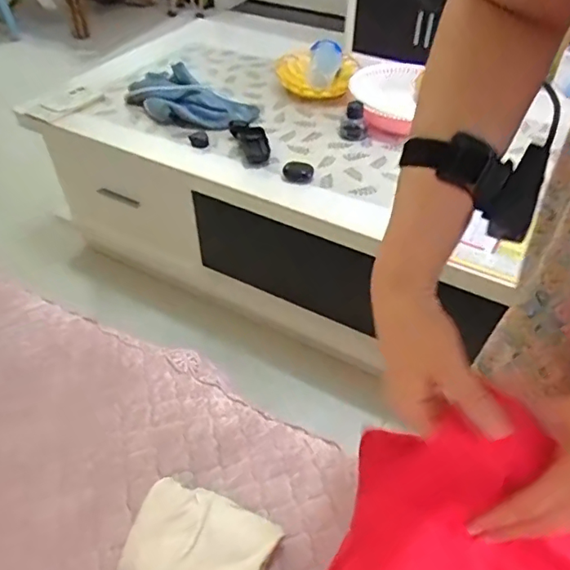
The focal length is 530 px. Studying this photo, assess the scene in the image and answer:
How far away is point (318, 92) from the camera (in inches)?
50.12

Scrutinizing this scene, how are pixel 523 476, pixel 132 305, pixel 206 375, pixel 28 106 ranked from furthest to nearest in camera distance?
1. pixel 132 305
2. pixel 28 106
3. pixel 206 375
4. pixel 523 476

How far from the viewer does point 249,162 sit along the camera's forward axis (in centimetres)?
109.8

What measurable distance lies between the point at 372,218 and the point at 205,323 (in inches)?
26.96

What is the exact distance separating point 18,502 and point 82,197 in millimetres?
1062

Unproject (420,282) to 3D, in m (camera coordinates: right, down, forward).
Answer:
(0.101, -0.001, 0.397)

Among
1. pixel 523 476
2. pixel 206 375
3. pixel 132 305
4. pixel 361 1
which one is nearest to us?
pixel 523 476

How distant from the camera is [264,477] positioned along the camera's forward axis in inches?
23.77

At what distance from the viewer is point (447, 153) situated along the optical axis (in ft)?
1.287

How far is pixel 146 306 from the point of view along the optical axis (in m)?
1.538

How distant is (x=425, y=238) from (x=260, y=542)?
340 mm

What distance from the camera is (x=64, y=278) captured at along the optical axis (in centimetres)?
150.7

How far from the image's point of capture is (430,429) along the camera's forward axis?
0.361 metres

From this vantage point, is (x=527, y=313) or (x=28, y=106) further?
(x=28, y=106)

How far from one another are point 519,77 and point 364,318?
74.4cm

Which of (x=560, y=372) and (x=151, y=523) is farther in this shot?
(x=560, y=372)

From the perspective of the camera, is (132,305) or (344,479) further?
(132,305)

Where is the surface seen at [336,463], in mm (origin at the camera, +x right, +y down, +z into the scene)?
(63, 216, 625)

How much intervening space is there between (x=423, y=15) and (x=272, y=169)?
1516mm

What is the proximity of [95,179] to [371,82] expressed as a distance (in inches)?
29.05

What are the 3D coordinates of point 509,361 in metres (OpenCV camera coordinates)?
(0.273, 0.094, 0.636)

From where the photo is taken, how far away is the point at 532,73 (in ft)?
1.314

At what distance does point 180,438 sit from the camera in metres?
0.631
